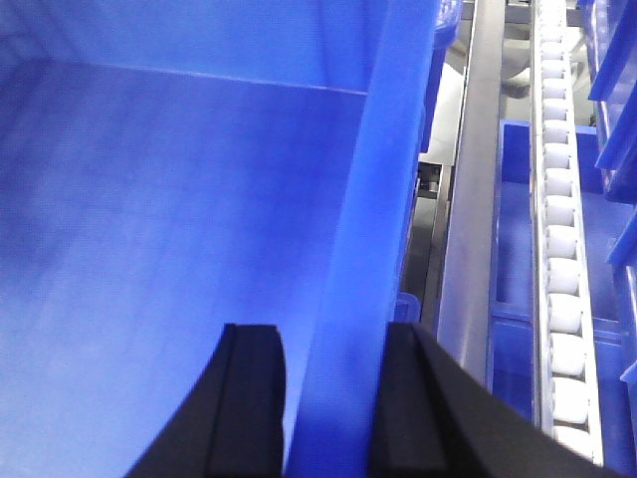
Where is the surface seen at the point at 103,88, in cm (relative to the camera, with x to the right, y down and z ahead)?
(-15.8, -9.9, 36.4)

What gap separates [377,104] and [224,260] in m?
0.149

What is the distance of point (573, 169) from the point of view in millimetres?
486

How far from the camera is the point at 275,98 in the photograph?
34.1 centimetres

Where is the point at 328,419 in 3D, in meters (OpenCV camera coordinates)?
(0.002, 0.039, 0.098)

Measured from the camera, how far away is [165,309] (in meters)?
0.267

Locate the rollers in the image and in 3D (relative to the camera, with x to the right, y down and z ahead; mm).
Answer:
[557,229], at (214, 6, 441)

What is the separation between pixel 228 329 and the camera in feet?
0.355

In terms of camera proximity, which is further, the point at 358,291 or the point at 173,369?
the point at 173,369

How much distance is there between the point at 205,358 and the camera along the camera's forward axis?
28.3 centimetres

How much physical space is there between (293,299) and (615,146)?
14.69 inches

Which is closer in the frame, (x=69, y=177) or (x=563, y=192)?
(x=69, y=177)

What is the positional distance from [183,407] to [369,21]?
258mm

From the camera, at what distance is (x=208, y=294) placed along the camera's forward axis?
270mm

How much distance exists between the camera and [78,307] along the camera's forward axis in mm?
288

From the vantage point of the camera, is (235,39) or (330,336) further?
(235,39)

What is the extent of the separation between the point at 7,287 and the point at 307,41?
237 millimetres

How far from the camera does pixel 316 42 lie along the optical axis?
1.035 ft
